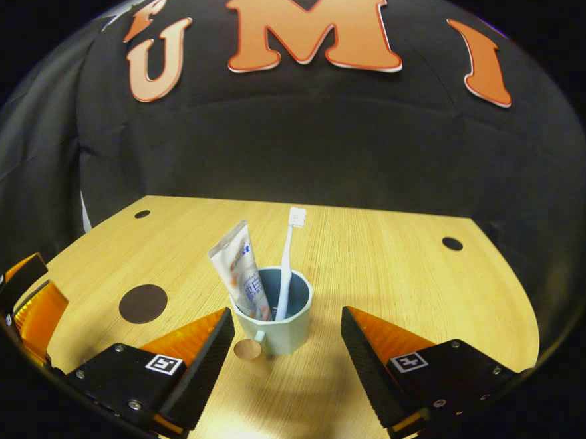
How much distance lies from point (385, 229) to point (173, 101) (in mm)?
617

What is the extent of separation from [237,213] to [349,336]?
1.405ft

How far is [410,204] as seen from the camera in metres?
0.451

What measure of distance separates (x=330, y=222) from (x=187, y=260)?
0.303m

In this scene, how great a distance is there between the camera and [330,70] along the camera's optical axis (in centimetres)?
30.2

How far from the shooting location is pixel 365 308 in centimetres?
25.1

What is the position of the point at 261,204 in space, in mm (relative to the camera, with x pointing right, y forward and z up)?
(-79, 534, 42)

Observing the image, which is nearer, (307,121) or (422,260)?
(422,260)

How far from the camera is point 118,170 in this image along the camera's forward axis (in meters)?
0.519

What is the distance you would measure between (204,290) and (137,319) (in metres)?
0.126

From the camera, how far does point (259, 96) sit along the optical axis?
14.40 inches

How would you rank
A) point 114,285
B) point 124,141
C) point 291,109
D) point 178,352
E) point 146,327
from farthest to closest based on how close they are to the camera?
point 124,141, point 291,109, point 114,285, point 146,327, point 178,352

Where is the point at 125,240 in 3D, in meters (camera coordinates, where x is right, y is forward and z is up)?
(-0.404, 0.392, -0.058)

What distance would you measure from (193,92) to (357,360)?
0.583 meters

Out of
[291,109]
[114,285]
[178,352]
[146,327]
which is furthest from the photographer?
[291,109]

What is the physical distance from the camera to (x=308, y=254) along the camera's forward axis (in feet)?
1.195

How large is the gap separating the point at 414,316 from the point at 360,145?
1.189 feet

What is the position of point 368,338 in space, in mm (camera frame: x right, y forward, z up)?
(43, 95, -75)

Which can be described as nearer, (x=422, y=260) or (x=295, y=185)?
(x=422, y=260)

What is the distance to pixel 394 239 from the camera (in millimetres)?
388

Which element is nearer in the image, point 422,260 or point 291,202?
point 422,260

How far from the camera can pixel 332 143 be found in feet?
1.328

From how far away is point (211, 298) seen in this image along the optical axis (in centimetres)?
27.1
